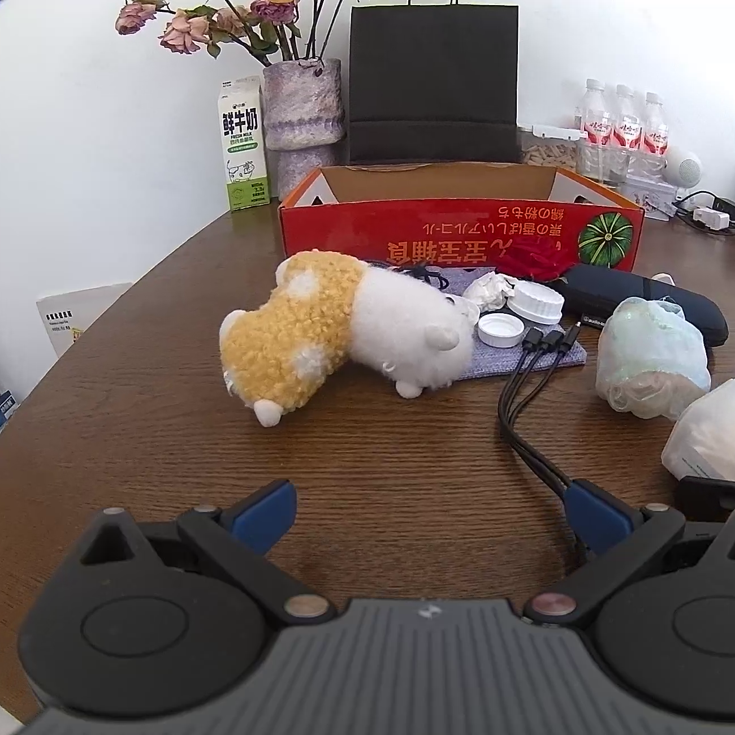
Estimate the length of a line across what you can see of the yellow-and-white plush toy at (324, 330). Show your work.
Actual size ≈ 12.5 cm
Endpoints: (220, 352), (457, 304)
Size in pixels = √((457 - 220)² + (352 - 304)²) = 242 px
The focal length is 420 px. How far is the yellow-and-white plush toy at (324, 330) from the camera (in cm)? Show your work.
Depth = focal length × actual size / size in pixels = 420 × 12.5 / 242 = 21.7 cm
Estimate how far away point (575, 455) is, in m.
0.199
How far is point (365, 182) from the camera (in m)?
0.509
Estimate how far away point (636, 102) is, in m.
0.585
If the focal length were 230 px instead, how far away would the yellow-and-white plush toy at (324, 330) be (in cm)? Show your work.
Depth = focal length × actual size / size in pixels = 230 × 12.5 / 242 = 11.9 cm
